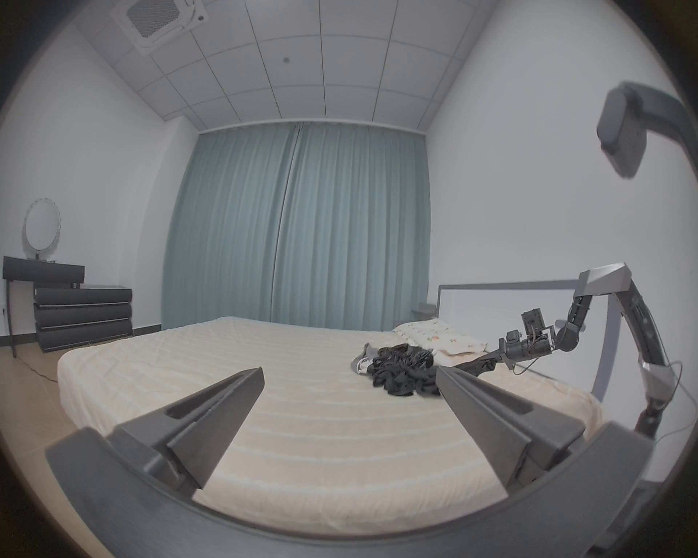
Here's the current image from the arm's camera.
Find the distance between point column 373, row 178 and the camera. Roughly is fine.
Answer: 2.1 meters
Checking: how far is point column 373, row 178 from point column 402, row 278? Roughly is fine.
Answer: 1.2 meters
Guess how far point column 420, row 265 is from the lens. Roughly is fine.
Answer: 2.0 meters
